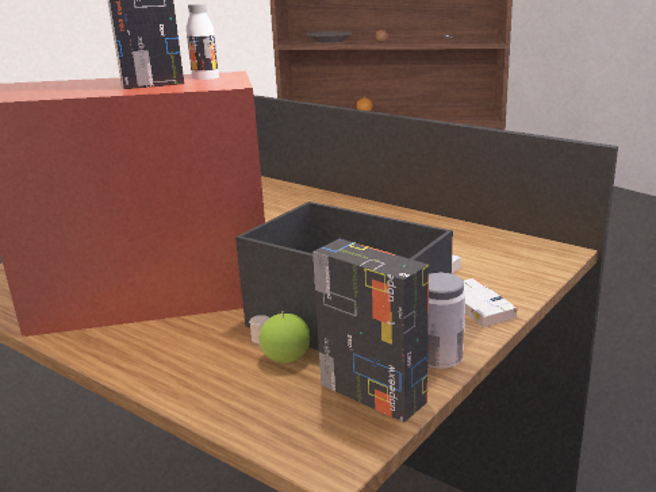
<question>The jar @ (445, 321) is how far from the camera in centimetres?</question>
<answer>102.3 centimetres</answer>
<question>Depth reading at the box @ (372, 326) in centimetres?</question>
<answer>92.8 centimetres</answer>
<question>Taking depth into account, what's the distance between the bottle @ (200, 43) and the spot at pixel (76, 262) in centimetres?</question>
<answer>42.5 centimetres</answer>
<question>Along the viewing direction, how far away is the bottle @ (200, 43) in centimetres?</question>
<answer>120.4 centimetres</answer>
